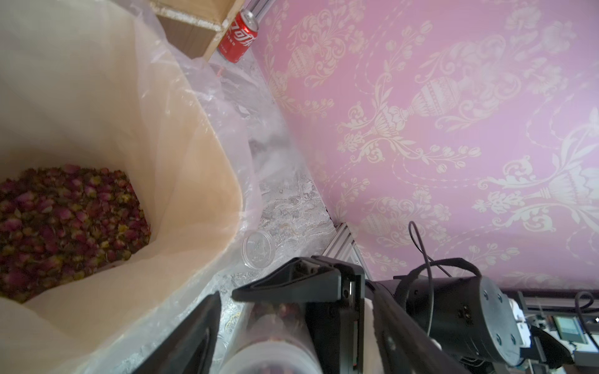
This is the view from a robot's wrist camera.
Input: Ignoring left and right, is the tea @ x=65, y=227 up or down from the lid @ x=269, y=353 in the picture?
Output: up
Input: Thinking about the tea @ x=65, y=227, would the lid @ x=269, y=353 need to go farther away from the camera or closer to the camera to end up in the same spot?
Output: farther
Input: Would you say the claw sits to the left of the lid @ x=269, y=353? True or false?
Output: false
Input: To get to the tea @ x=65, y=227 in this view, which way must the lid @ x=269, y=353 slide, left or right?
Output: left
